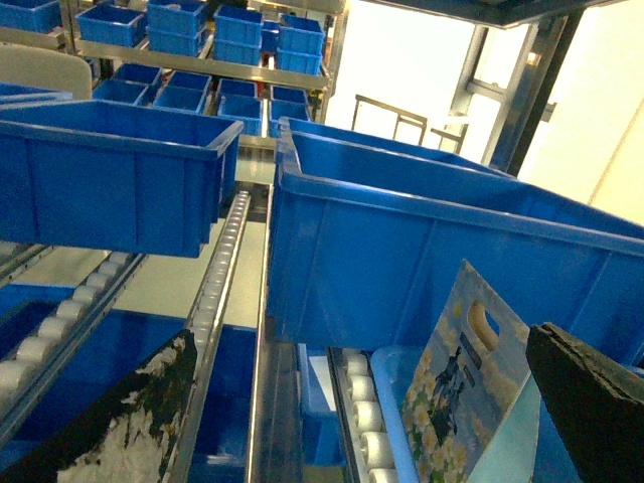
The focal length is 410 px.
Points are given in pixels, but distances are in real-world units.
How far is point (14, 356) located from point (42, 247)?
30.6cm

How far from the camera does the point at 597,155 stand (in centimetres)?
145.9

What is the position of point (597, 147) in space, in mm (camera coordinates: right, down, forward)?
(963, -373, 1460)

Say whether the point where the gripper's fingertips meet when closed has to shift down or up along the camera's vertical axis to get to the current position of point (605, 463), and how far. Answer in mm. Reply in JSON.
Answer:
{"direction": "down", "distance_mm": 19}

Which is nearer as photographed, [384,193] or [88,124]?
[384,193]

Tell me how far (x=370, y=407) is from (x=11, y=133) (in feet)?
1.767

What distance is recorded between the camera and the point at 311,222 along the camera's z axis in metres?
0.355

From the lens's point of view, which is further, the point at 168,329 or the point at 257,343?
the point at 168,329

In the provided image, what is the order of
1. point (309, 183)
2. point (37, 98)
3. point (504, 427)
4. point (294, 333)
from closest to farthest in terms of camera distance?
point (504, 427)
point (309, 183)
point (294, 333)
point (37, 98)

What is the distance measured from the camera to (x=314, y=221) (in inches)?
13.95

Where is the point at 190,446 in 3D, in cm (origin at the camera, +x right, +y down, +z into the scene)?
(-12.1, 17.0, 34.7)

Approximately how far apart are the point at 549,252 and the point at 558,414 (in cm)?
34.7

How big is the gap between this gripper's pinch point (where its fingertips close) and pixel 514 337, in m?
0.172

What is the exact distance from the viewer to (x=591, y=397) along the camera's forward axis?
80 millimetres

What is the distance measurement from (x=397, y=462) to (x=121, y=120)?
2.913ft

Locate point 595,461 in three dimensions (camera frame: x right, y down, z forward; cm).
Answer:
(5.3, 4.2, 8.0)

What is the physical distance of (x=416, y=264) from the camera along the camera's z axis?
380mm

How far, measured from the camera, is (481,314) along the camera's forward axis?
0.291m

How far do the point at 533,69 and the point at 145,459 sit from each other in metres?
0.920

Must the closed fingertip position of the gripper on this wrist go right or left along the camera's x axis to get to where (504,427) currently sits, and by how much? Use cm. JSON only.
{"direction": "right", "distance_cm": 9.2}

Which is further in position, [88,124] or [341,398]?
[88,124]

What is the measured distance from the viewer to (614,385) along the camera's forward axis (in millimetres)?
75

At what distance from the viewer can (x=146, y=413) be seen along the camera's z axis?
7.6 cm

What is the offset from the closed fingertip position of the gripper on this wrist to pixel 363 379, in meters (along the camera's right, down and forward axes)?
(0.024, 0.110, 0.312)

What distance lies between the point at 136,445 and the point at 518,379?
212 mm

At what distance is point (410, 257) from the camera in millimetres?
377

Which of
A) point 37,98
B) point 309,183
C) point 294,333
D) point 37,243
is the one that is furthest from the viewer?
point 37,98
